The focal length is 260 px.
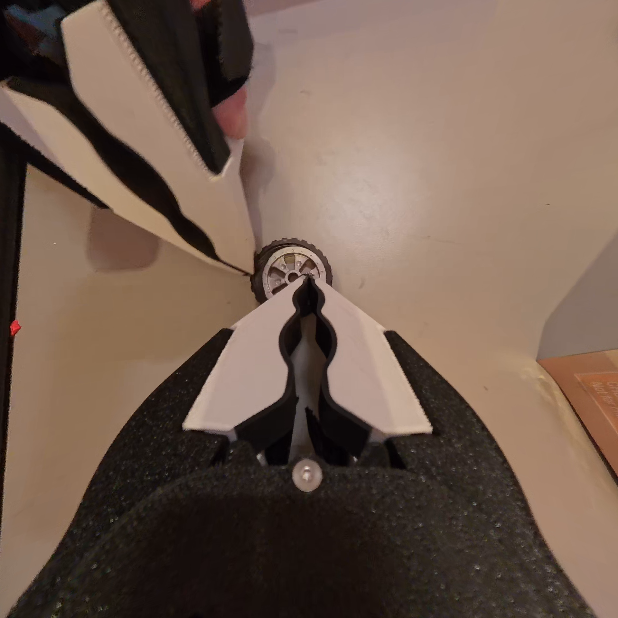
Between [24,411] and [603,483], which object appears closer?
[603,483]

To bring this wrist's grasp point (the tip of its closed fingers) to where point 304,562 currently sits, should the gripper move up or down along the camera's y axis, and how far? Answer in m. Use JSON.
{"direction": "down", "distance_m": 0.055}

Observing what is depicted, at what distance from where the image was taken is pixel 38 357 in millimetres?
158

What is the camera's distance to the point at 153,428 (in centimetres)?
6.3

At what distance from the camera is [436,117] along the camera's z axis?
169 millimetres

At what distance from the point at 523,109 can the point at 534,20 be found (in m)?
0.070

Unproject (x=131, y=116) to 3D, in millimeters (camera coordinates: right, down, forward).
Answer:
(-51, -55, 74)

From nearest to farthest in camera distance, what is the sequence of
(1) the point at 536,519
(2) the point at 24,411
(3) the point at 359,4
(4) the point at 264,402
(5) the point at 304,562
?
(5) the point at 304,562, (4) the point at 264,402, (1) the point at 536,519, (2) the point at 24,411, (3) the point at 359,4

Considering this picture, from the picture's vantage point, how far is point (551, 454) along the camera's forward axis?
5.30 inches

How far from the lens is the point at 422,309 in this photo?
151 millimetres

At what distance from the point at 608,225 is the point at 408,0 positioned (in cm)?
20.2

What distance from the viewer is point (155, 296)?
0.161 m

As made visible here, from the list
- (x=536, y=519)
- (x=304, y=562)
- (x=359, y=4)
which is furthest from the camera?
(x=359, y=4)

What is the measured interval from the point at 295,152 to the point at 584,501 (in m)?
0.252

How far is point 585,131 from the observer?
162 mm

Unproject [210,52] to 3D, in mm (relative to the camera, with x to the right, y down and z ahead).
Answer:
(-28, -72, 73)

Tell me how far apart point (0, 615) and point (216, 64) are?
27.5 centimetres

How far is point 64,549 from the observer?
45 millimetres

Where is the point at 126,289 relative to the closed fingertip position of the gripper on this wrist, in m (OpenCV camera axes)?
(-0.114, 0.003, 0.010)

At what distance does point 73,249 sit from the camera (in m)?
0.168

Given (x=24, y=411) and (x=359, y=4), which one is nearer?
(x=24, y=411)

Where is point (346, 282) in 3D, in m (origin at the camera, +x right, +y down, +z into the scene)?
(0.023, -0.016, 0.156)

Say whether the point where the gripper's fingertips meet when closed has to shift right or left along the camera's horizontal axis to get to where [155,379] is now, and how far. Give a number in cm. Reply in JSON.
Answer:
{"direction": "left", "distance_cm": 9.1}

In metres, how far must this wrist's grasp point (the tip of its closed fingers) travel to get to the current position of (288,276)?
0.013

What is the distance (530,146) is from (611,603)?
0.804 feet

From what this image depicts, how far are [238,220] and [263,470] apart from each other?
9.1cm

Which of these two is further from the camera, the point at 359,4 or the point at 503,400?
the point at 359,4
